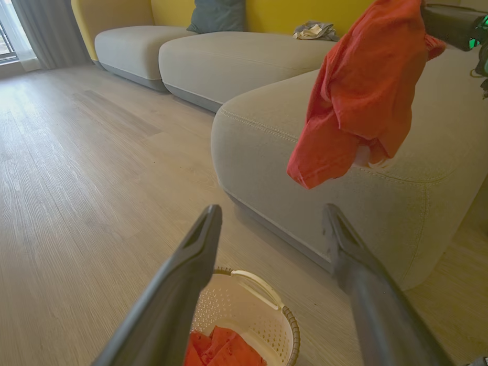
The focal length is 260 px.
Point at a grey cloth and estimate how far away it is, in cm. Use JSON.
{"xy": [326, 34], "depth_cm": 119.3}
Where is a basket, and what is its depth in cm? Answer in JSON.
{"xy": [235, 307], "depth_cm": 50.5}
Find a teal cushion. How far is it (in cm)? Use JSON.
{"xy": [219, 14], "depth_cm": 159.8}
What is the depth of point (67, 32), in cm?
251.8
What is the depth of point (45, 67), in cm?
253.0
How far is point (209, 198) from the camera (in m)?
0.871
